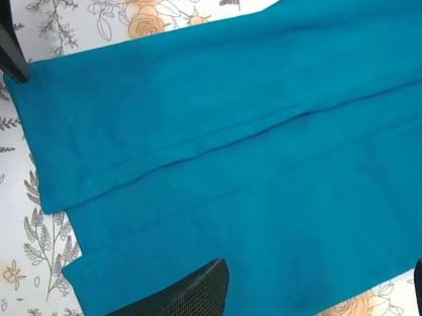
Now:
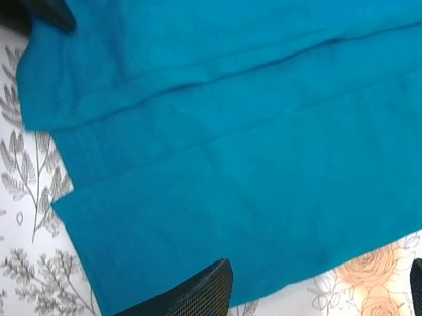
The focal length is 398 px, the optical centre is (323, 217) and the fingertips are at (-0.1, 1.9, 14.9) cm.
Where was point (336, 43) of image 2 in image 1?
[308, 115]
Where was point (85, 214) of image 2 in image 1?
[90, 276]
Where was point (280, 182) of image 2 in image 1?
[260, 240]
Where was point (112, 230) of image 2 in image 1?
[112, 289]
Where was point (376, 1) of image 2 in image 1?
[342, 76]
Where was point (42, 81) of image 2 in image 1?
[54, 167]
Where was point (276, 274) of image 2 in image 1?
out of view
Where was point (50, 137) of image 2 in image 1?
[65, 213]
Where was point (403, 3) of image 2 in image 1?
[367, 76]
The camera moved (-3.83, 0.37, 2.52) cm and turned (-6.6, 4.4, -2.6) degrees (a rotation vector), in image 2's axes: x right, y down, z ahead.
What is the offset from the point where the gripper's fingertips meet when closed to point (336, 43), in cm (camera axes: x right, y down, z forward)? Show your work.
Same point in image 1: (308, 115)
Lens distortion: small
With the camera's turn undone = (308, 115) rotated by (6.6, -4.4, 2.6) degrees = (282, 62)
Disparity in x = 282 - 336 = -54 px
Pixels from centre = 282 - 323 = -41 px
Depth = (focal length * move right - pixels from centre * move ahead) / disparity = (398 * (-3.83) - (-41) * 2.52) / (-54) = (-1524.34 - (-103.32)) / (-54) = -1421.02 / (-54) = 26.3 cm
Right of the camera = (x - centre x) * depth / focal length = (336 - 323) * 26.3 / 398 = 0.9 cm
Down from the camera = (y - centre y) * depth / focal length = (43 - 217) * 26.3 / 398 = -11.5 cm
From the fingertips = (right, down, depth) - fingertips = (0.9, -11.5, 26.3) - (-0.1, 1.9, 14.9) = (1.0, -13.4, 11.4) cm
Would closing now pinch that exact spot? no
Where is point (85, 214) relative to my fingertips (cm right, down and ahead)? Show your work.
Same point in image 1: (90, 276)
Lens distortion: small
With the camera's turn undone = (90, 276) rotated by (6.6, -4.4, 2.6) degrees = (48, 220)
Disparity in x = 48 - 85 = -37 px
Pixels from centre = 48 - 323 = -275 px
Depth = (focal length * move right - pixels from centre * move ahead) / disparity = (398 * (-3.83) - (-275) * 2.52) / (-37) = (-1524.34 - (-693)) / (-37) = -831.34 / (-37) = 22.5 cm
Right of the camera ~ -13.7 cm
Down from the camera ~ -0.2 cm
From the fingertips = (right, down, depth) - fingertips = (-13.7, -0.2, 22.5) - (-0.1, 1.9, 14.9) = (-13.6, -2.1, 7.6) cm
Would closing now pinch that exact spot? no
